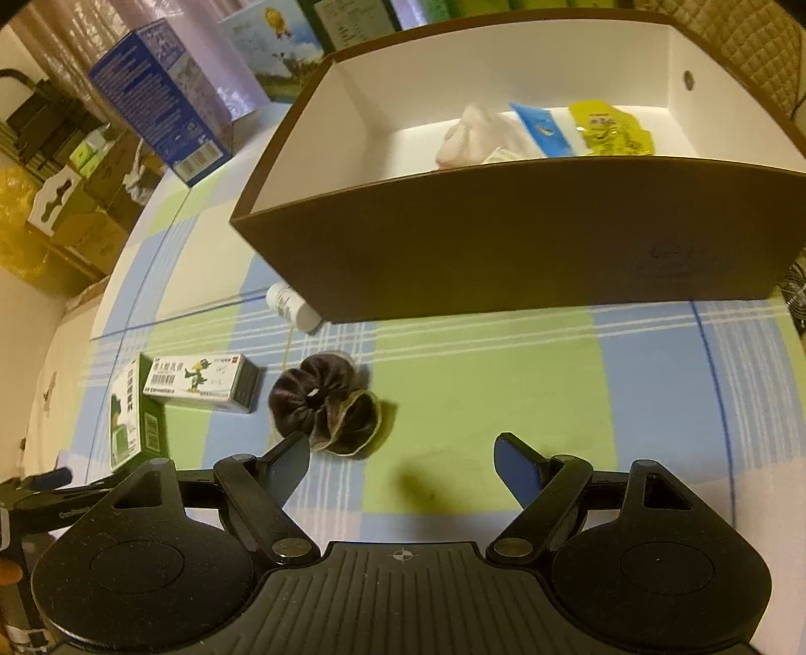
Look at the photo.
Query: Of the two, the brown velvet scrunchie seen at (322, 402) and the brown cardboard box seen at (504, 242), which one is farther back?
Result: The brown velvet scrunchie.
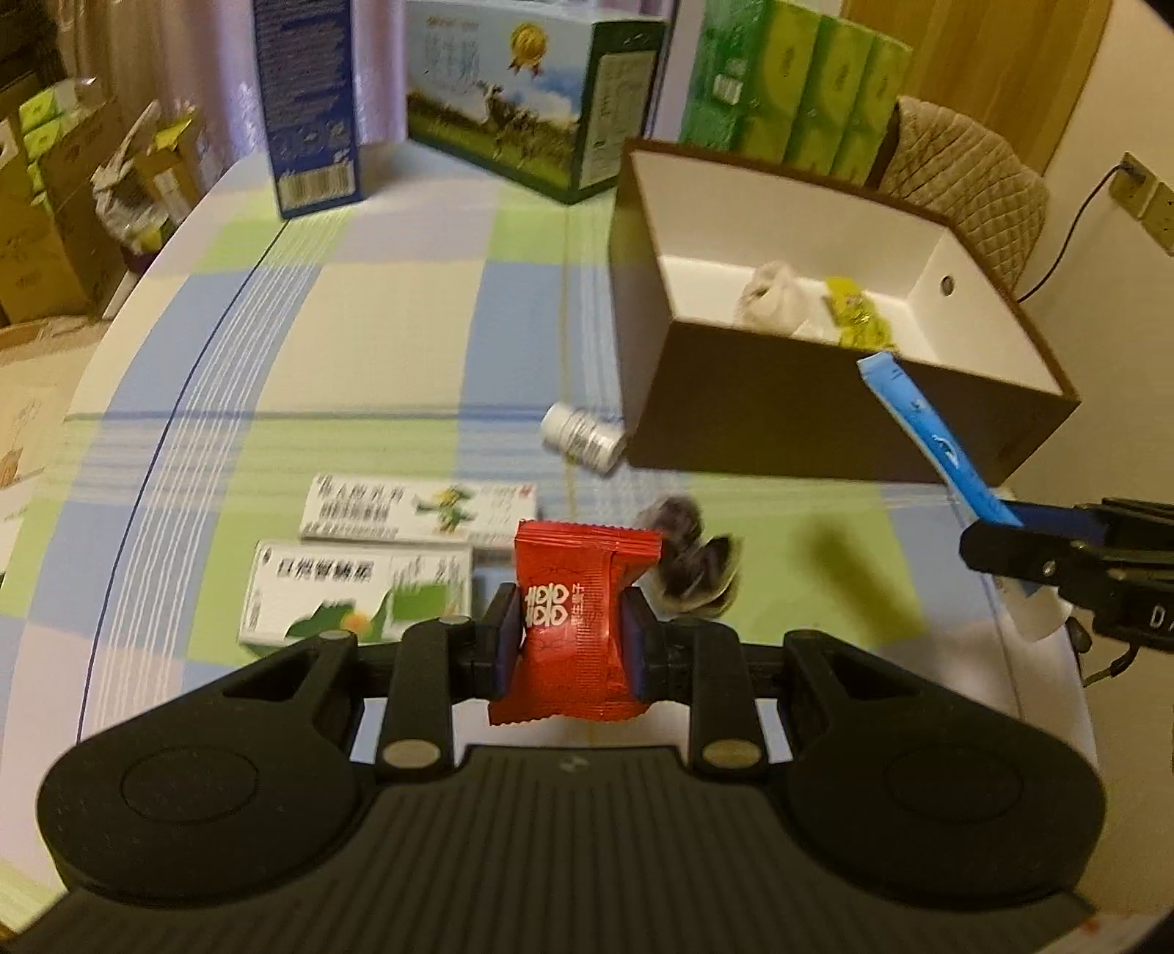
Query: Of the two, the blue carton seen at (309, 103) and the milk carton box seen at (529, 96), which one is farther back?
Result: The milk carton box.
